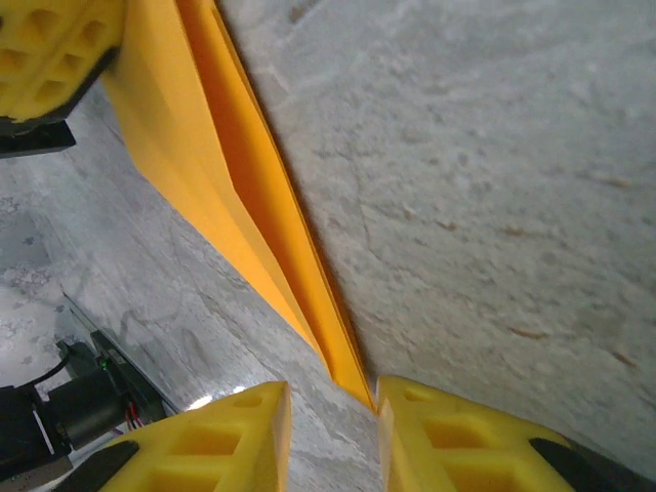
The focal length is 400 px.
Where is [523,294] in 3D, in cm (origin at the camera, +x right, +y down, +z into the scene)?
(2.9, 0.7, 6.0)

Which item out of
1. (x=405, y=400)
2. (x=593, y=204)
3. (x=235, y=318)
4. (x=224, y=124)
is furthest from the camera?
(x=235, y=318)

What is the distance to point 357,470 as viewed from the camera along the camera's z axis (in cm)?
12.1

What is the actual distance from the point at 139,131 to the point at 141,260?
0.090m

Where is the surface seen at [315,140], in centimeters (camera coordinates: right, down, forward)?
(-0.3, -2.2, 8.2)

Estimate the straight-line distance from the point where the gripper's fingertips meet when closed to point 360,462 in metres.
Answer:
0.038

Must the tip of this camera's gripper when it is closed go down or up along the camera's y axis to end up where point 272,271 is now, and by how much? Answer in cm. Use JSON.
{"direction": "up", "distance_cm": 2.9}

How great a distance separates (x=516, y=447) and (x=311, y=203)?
60 mm

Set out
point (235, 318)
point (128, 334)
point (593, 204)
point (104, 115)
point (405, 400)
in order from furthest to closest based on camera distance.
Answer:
1. point (128, 334)
2. point (104, 115)
3. point (235, 318)
4. point (405, 400)
5. point (593, 204)

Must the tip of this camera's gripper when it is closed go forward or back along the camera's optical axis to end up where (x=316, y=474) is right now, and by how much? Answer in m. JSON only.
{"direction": "forward", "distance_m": 0.052}

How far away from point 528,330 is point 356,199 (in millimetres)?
38

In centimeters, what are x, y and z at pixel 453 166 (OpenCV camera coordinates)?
(1.9, -1.2, 6.1)

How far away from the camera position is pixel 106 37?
0.119 metres

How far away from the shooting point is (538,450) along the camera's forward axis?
0.197 ft

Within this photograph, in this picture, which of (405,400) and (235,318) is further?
(235,318)

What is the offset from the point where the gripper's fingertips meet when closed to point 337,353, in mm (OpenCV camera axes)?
(1, -9, 6)

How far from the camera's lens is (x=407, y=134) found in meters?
0.065

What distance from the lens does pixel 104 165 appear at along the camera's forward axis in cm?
20.2

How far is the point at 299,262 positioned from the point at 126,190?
131 millimetres

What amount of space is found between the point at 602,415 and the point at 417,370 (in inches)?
1.33

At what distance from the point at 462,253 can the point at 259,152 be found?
0.052 m

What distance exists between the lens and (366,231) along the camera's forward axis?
0.080 meters

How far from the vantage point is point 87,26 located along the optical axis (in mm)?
112

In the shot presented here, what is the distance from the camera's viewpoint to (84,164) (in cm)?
23.1

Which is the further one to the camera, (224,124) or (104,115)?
(104,115)

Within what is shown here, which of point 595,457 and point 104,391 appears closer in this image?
point 595,457

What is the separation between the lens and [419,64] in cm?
5.9
